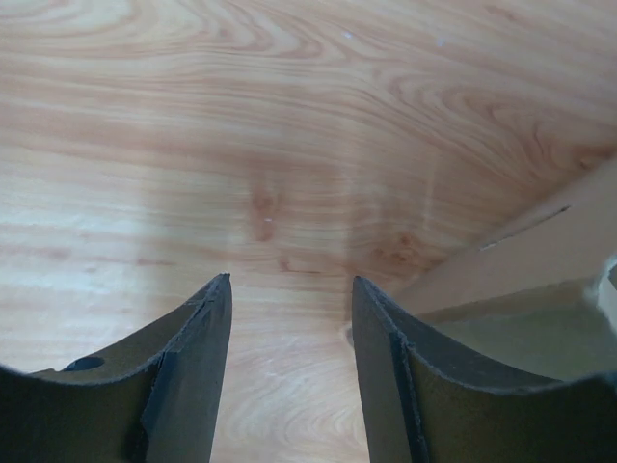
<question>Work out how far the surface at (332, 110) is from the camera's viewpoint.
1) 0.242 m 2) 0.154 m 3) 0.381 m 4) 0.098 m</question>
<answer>1)</answer>
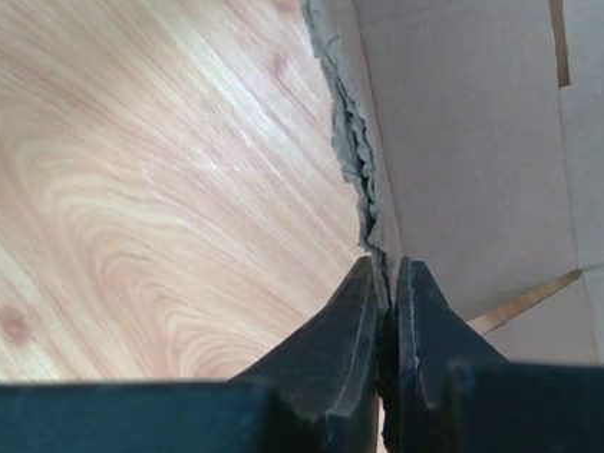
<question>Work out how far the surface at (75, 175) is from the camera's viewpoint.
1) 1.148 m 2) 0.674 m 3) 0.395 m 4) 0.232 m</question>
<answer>4)</answer>
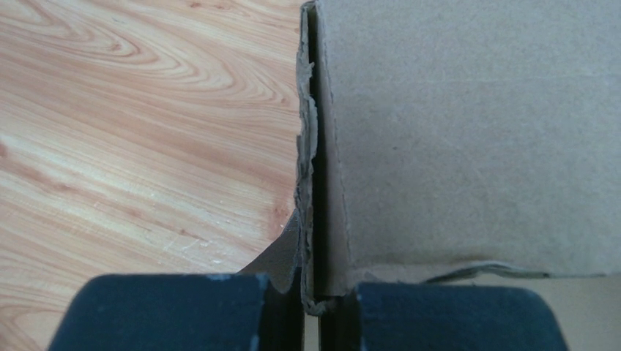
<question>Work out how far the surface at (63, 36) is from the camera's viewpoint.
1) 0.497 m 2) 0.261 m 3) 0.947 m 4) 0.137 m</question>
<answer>2)</answer>
